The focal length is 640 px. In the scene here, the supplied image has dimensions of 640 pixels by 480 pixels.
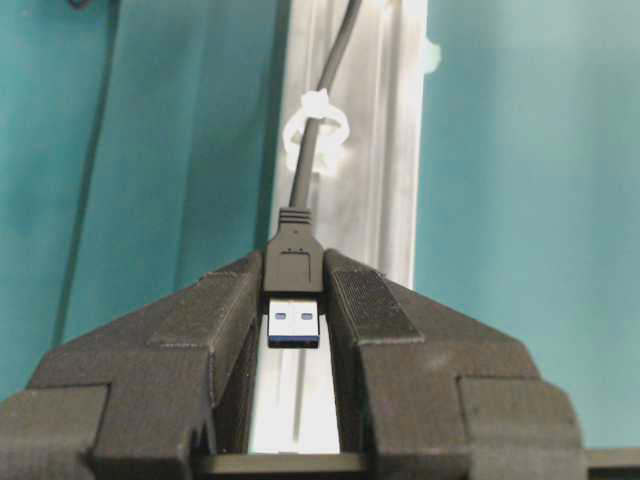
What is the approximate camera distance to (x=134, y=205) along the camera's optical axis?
293 mm

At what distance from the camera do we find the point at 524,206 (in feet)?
0.950

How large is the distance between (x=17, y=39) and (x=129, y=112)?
0.071 m

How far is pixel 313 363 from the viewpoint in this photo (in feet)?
0.864

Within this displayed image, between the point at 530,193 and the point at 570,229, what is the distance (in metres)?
0.024

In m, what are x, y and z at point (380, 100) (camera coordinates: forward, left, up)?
(0.287, -0.033, 0.061)

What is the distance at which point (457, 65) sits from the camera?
305 millimetres

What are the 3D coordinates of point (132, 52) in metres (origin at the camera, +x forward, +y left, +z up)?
(0.310, 0.085, 0.089)

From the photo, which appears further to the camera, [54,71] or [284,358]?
[54,71]

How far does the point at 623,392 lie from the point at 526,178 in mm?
102

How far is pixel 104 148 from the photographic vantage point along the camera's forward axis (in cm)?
29.9

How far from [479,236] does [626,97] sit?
10.0cm

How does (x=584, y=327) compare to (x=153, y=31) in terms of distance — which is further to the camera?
(x=153, y=31)

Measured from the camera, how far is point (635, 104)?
0.299m

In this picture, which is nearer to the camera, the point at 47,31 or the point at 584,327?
the point at 584,327

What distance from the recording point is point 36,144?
0.990 ft

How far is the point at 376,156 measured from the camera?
28.1cm

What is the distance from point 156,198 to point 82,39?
0.302 ft

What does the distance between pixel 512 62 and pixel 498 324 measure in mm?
126

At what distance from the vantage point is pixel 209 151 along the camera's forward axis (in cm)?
29.8

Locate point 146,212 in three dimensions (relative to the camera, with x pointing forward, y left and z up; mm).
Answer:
(292, 74, 11)
